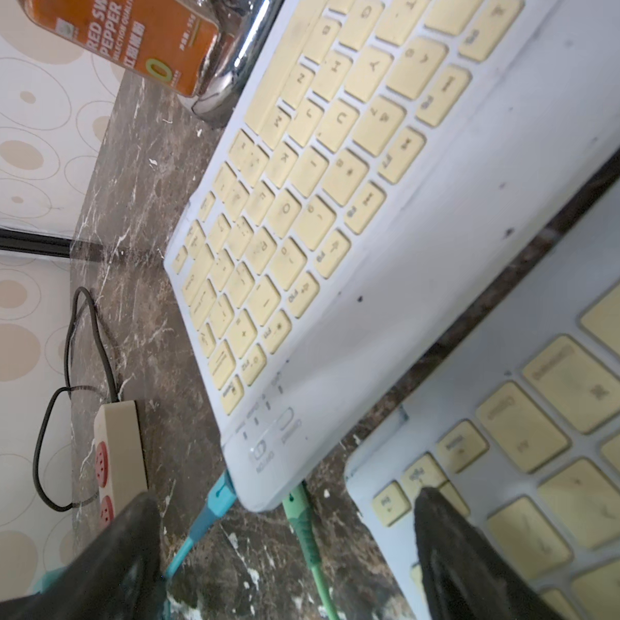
Q1. Gripper needs to go left or right to reach the beige power strip?
(a) left
(b) right
A1. a

Q2. If the hand keeps moving straight where it points, how far until the fingertips are level with the beige power strip?
(a) 23.7 cm
(b) 39.1 cm
(c) 8.7 cm
(d) 14.3 cm
A2. d

